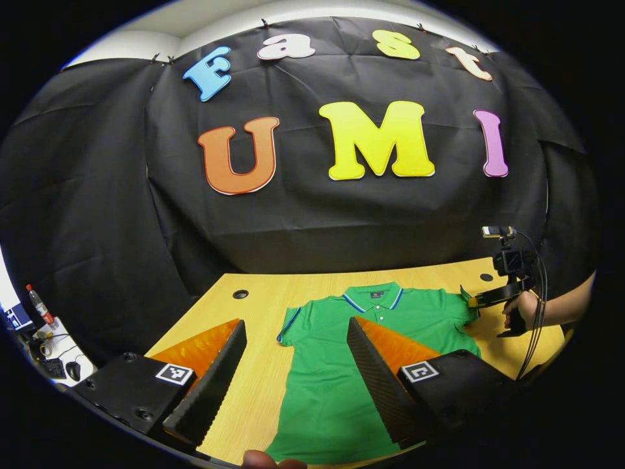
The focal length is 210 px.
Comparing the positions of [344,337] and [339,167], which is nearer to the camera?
[344,337]

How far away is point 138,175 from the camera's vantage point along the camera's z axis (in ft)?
1.784

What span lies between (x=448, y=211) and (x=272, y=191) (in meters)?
0.585

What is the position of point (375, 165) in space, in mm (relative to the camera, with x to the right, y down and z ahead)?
(193, -236, 575)

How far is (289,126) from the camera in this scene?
22.71 inches

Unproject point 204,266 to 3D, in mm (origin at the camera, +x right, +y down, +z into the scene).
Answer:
(-437, 148, 756)

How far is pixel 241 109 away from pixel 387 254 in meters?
0.764

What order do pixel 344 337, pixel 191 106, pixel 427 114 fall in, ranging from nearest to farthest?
pixel 344 337 → pixel 427 114 → pixel 191 106

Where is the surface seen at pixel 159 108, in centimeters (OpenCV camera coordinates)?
(-61.1, -59.7, 51.4)

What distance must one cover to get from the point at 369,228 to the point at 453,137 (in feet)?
1.511

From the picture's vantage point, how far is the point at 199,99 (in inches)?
22.24

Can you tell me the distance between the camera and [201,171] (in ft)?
2.119

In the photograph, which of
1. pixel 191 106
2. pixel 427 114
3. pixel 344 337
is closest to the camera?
pixel 344 337

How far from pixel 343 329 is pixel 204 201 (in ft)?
2.105

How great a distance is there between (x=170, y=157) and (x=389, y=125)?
30.10 inches

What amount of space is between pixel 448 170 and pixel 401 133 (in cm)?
19.7

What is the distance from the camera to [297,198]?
2.107 feet

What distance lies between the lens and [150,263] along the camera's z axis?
1.956 ft

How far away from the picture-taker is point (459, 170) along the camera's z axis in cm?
51.6

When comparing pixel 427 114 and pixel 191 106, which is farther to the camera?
pixel 191 106

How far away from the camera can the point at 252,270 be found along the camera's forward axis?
748mm

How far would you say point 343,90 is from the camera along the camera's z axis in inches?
20.12

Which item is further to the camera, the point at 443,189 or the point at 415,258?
the point at 415,258
